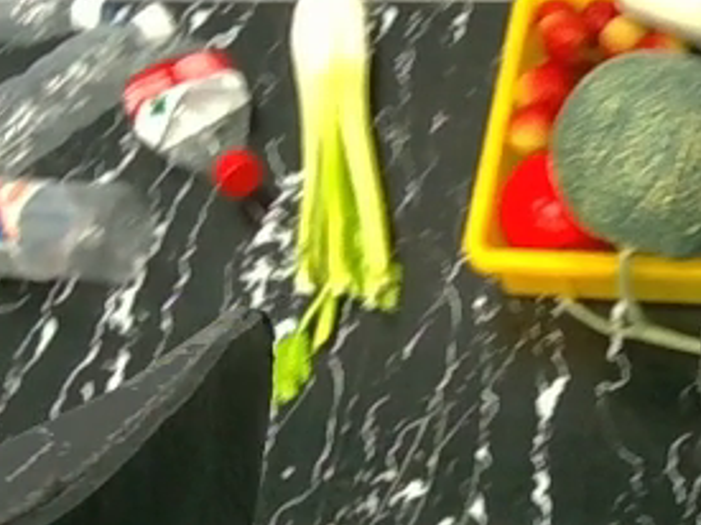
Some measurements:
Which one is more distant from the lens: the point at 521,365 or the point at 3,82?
the point at 3,82
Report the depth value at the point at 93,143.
85.1 cm
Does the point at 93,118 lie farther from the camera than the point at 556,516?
yes
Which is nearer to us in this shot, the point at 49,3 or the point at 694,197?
the point at 694,197
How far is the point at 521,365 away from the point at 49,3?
56.3 cm
